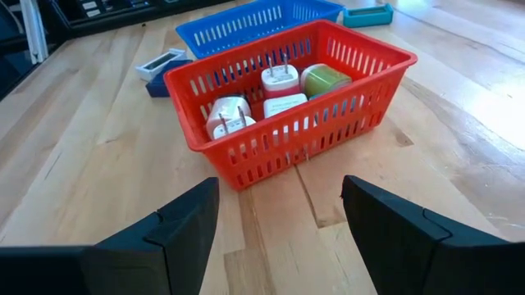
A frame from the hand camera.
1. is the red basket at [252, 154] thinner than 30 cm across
Yes.
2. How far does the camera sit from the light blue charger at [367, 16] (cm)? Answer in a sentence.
The estimated depth of the light blue charger at [367, 16] from the camera is 35 cm.
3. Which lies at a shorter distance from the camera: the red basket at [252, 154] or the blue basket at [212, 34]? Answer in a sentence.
In the comparison between the red basket at [252, 154] and the blue basket at [212, 34], the closer to the camera is the red basket.
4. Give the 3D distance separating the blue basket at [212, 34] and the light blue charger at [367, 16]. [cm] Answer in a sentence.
Taking depth into account, the blue basket at [212, 34] and the light blue charger at [367, 16] are 20 cm apart.
